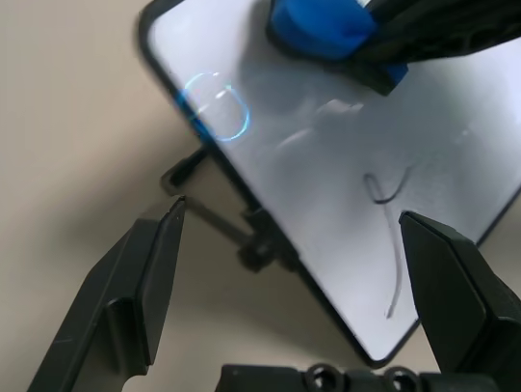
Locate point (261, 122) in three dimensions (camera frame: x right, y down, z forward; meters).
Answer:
(0.000, -0.030, 0.156)

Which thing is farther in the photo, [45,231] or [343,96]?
[45,231]

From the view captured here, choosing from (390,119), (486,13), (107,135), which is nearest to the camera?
(486,13)

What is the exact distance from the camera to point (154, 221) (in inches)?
3.98

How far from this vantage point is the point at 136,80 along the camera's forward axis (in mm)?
277

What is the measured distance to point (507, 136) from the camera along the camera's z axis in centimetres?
24.1

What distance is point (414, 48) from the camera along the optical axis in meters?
0.149

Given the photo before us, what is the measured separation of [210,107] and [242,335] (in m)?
0.137

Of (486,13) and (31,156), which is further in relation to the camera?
(31,156)

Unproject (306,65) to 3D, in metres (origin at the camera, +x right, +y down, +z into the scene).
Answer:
(0.020, -0.056, 0.164)

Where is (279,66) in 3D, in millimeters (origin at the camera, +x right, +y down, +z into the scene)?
(8, -54, 157)

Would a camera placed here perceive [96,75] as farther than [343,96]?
Yes

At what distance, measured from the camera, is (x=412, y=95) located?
197 mm

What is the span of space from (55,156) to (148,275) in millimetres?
213

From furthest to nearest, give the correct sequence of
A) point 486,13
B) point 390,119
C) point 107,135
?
point 107,135 > point 390,119 > point 486,13

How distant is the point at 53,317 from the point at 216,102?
17.1cm

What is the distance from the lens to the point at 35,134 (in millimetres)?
262

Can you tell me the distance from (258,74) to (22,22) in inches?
9.10

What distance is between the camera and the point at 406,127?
0.197 m

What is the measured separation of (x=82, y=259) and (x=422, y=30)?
222 millimetres

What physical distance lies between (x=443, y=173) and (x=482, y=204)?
44 millimetres

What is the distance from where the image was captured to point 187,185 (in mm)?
259

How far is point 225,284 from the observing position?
23.2cm
